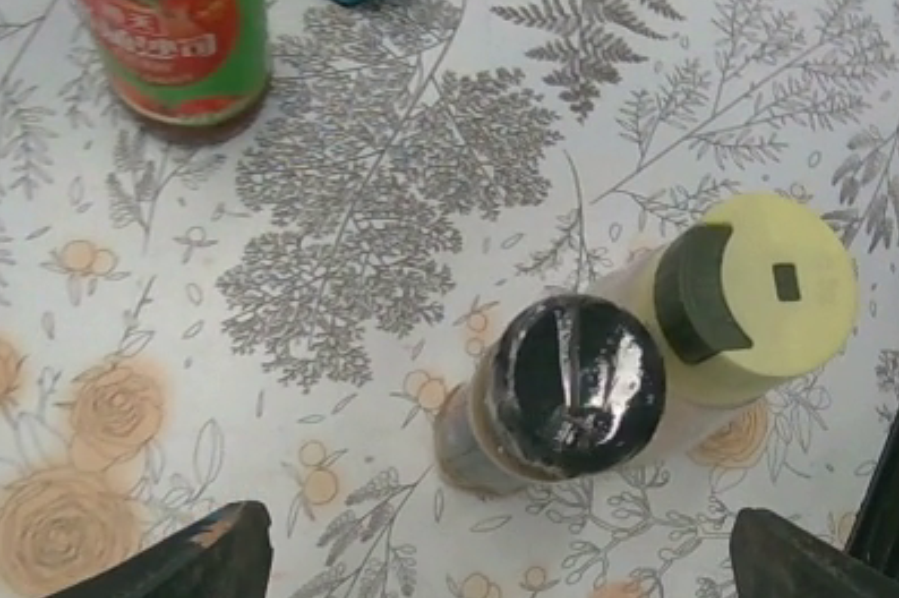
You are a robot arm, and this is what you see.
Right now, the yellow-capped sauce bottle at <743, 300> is 9.5 cm from the gripper tips.
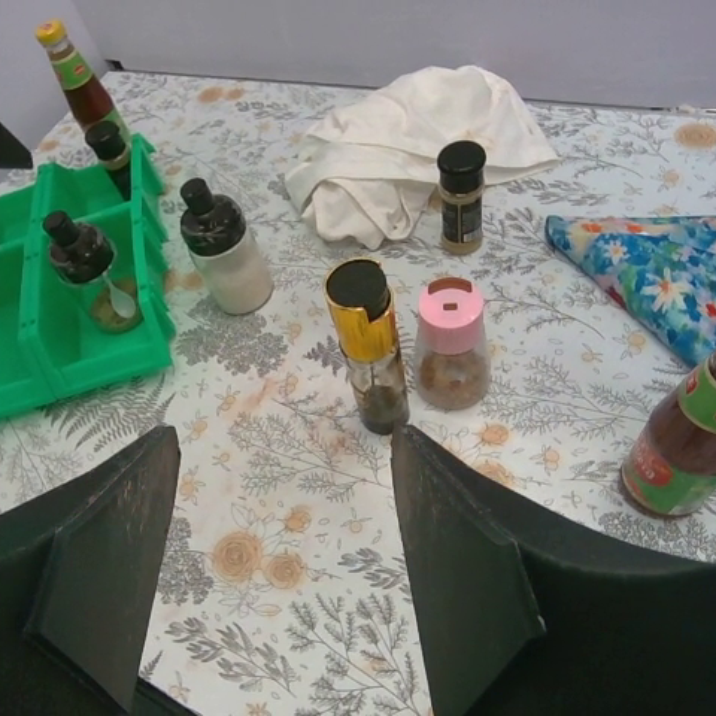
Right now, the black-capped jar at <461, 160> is 42.5 cm from the gripper tips.
